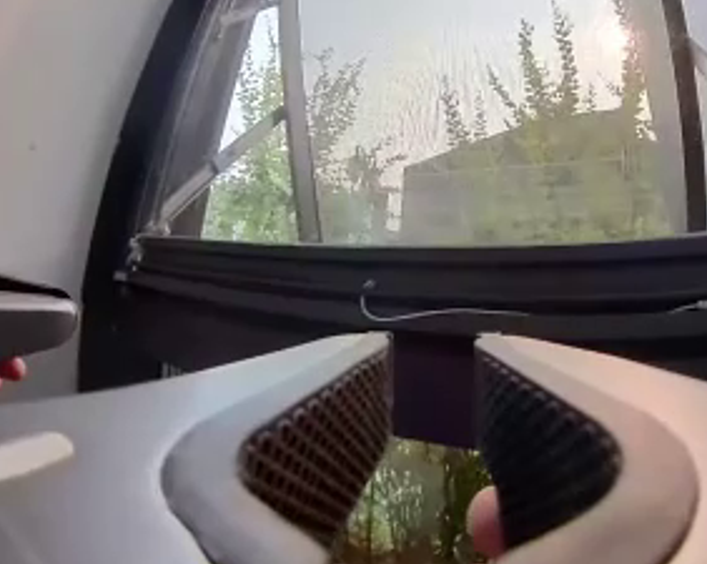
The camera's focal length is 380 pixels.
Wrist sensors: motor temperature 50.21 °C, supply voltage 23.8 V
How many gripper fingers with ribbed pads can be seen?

Two

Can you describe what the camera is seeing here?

The camera looks past two pale gripper fingers with dark ribbed inner pads toward an open window with a dark frame. A thin pale cord lies along the dark ledge below the glass. Outside there are leafy green plants, a wall or building, and a bright sky.

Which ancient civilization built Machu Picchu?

The Inca

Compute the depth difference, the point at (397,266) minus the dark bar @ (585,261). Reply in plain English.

In this image, the point at (397,266) is behind the dark bar @ (585,261) by roughly 6.8 centimeters.

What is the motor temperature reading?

50.21 °C

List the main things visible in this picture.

A window with a dark frame, a metal window stay, a thin pale cord, green plants outside, and two gripper fingers.

